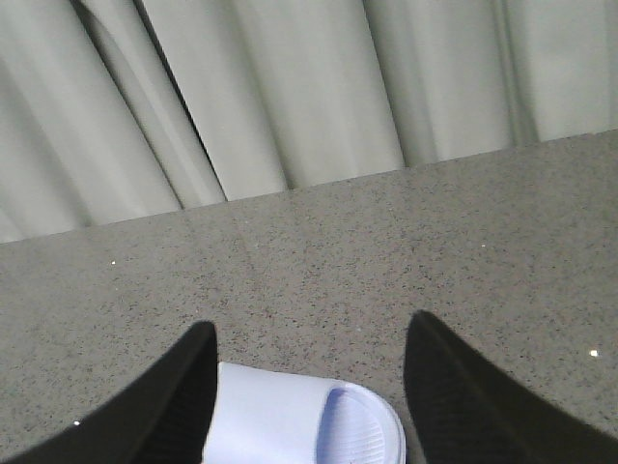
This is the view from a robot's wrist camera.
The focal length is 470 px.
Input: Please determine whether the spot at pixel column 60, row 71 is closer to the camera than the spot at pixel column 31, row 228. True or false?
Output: True.
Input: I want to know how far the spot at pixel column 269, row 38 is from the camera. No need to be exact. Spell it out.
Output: Sixty centimetres.
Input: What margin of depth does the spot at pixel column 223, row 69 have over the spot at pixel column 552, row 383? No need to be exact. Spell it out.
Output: Twenty-nine centimetres.
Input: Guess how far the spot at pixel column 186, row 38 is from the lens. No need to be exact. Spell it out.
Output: Fifty-nine centimetres.
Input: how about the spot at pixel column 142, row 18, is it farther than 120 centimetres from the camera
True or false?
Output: False.
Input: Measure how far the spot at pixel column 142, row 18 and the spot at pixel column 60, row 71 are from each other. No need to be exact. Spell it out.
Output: Fourteen centimetres.
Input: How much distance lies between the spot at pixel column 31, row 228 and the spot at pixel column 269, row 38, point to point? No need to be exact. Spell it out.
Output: Fifty centimetres.
